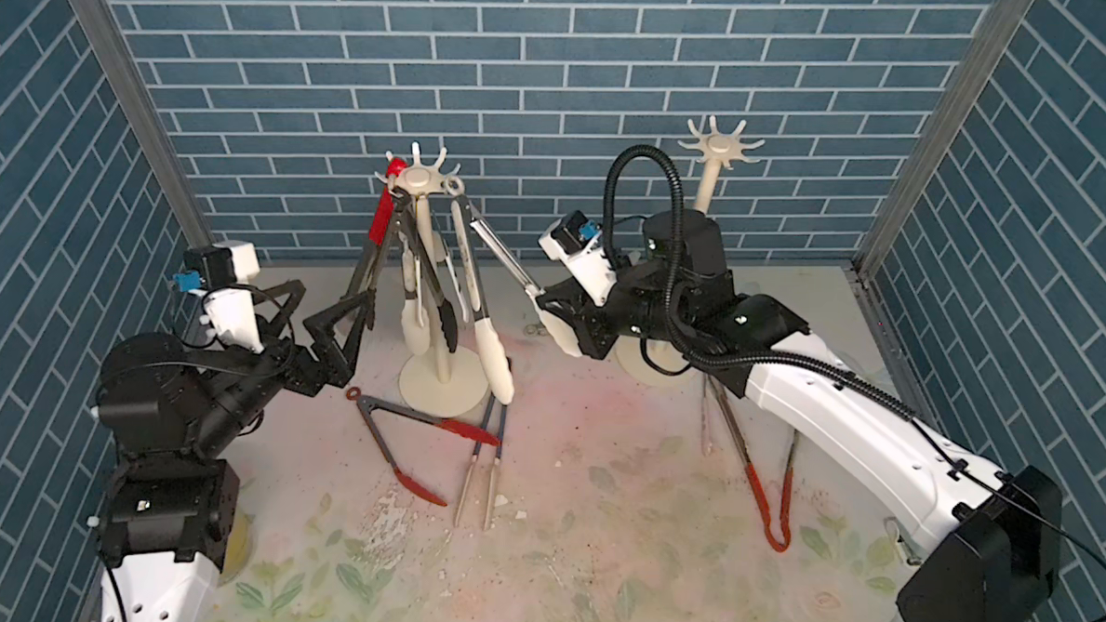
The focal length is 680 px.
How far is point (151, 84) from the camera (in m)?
0.99
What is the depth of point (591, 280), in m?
0.68
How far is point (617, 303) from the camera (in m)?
0.68
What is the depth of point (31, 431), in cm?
79.3
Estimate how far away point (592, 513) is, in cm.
93.4
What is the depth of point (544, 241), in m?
0.68
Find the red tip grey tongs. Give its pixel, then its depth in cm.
(470, 431), 100.2 cm
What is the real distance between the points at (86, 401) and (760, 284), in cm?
106.1
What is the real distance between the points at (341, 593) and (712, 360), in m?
0.57
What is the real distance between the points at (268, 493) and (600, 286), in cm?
57.4
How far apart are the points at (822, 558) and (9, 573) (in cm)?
97.6
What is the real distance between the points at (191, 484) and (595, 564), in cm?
54.7
